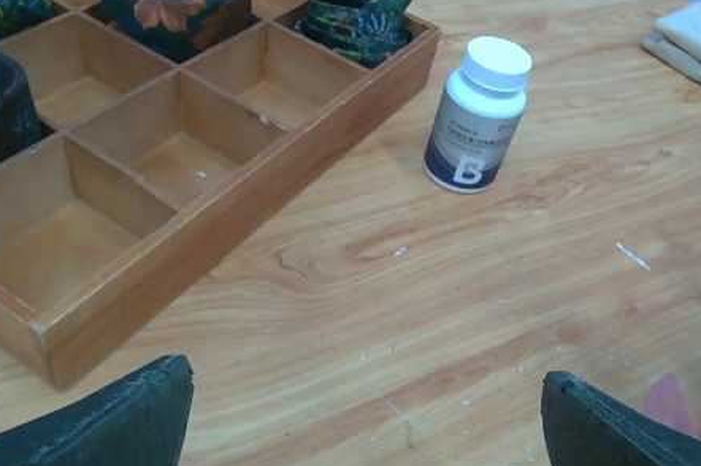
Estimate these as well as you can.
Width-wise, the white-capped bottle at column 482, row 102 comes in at 4.7 centimetres.
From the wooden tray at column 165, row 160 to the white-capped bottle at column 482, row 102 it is 19.2 centimetres.
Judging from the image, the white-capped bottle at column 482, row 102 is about 9.4 centimetres long.
